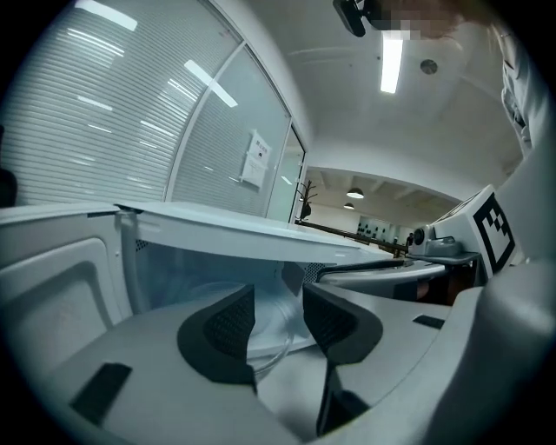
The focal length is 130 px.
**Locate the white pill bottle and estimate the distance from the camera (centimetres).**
No white pill bottle in this image

